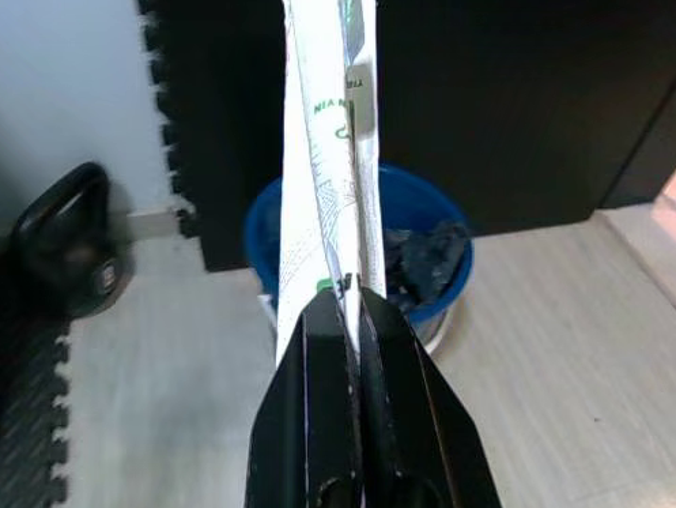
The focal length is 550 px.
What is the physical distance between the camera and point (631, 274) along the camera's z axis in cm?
114.9

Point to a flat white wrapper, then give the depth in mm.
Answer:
[327, 117], 131 mm

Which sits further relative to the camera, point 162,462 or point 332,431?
point 162,462

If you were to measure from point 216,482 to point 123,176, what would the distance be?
0.546 meters

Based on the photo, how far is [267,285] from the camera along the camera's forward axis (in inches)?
27.77

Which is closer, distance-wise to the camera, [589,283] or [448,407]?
[448,407]

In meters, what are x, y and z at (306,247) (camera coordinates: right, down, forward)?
(-0.007, -0.002, 0.127)

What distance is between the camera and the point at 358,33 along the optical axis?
15.3 centimetres

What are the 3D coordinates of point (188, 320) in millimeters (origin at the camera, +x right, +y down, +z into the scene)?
(-270, 120, 980)

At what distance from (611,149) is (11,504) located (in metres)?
1.165

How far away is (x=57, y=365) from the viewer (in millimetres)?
899

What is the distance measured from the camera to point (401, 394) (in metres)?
0.078

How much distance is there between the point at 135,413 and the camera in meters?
0.871

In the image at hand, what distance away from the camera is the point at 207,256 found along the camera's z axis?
1.005 metres

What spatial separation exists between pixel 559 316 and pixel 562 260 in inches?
5.64

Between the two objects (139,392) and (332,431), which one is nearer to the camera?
(332,431)

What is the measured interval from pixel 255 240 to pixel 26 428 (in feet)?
1.567

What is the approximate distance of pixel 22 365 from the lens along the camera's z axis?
34.77 inches

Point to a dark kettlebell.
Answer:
[71, 247]
